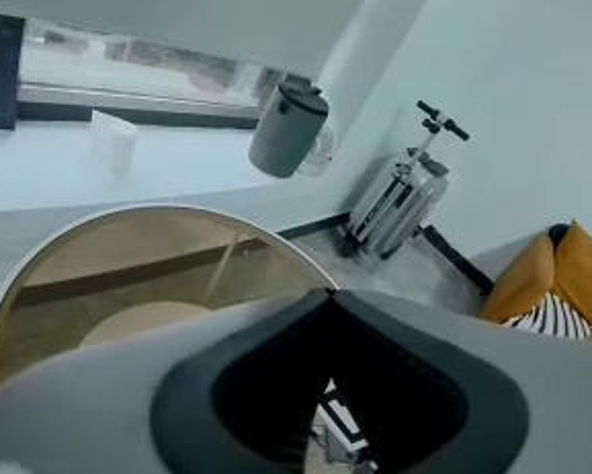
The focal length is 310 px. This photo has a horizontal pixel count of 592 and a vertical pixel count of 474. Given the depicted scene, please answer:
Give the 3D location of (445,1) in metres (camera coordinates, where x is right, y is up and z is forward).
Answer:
(0.516, 0.787, 0.777)

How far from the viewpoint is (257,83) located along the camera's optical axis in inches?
48.11

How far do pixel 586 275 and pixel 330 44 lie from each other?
68.44 inches

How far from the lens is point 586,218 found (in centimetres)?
142.9

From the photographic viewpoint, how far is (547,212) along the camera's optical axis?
1569 millimetres

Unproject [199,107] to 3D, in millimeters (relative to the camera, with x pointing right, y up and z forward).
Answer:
(-342, 427, 987)

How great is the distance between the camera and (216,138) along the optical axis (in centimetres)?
101.4

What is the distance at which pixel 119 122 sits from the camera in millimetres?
670

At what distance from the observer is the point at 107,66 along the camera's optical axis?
2.610ft

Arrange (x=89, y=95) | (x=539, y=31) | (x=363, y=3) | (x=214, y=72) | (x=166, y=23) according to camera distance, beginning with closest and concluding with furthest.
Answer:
(x=166, y=23) < (x=89, y=95) < (x=363, y=3) < (x=214, y=72) < (x=539, y=31)

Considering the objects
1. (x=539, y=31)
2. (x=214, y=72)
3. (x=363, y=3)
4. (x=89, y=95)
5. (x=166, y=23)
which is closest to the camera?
(x=166, y=23)

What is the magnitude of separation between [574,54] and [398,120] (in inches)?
49.39

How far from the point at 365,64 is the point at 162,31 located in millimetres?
674

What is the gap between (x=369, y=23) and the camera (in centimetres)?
87.3

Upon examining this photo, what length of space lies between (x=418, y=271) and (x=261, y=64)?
1.514 m

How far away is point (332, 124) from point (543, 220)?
60.50 inches

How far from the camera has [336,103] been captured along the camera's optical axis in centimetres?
105.4

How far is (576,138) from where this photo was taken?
1.327 meters

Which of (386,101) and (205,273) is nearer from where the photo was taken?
(205,273)

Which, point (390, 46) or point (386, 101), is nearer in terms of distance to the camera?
point (390, 46)

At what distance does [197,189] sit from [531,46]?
198.6 cm

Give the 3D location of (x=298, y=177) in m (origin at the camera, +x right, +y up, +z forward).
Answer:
(0.005, 0.208, 1.093)

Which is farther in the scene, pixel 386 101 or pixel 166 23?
pixel 386 101
